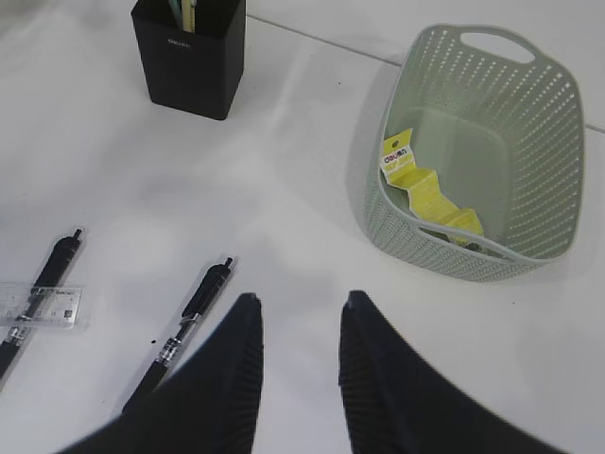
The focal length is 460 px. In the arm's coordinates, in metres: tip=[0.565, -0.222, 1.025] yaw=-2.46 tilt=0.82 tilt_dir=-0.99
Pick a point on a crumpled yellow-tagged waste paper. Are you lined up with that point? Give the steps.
Crumpled yellow-tagged waste paper: pixel (421, 189)
Going straight down, the gripper lands at: (258, 367)
Gap right in the picture: about 0.144 m
Gap up in the picture: about 0.151 m
Picture right, in the arm's axes = (cos(yaw), sin(yaw)) = (cos(-2.46), sin(-2.46)) = (-0.777, -0.630)
Picture up, in the arm's axes = (-sin(yaw), cos(yaw)) = (0.630, -0.777)
Move = gap right * picture right + gap up * picture up = 0.144 * (-0.777, -0.630) + 0.151 * (0.630, -0.777) = (-0.017, -0.208) m
New position = tip + move = (0.565, -0.222) + (-0.017, -0.208) = (0.548, -0.430) m
Length of the move = sqrt((-0.017)^2 + (-0.208)^2) = 0.209 m
Lined up (within 0.02 m)? 0.209 >= 0.02, so no
